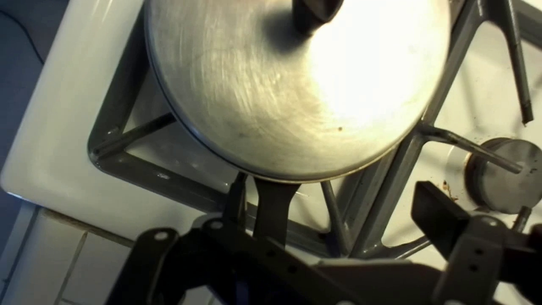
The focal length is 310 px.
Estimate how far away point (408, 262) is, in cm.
9.7
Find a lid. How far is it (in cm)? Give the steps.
Location: (300, 98)
Endpoints: (163, 91), (433, 91)
Apparent size = 433 - 163 = 270 px
Actual size: about 13.8 cm
Distance from the camera = focal length * actual size / apparent size = 310 * 13.8 / 270 = 15.8 cm
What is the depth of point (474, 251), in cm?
9.2
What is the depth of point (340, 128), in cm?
15.9
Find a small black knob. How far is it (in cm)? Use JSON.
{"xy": [315, 12], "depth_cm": 12.1}
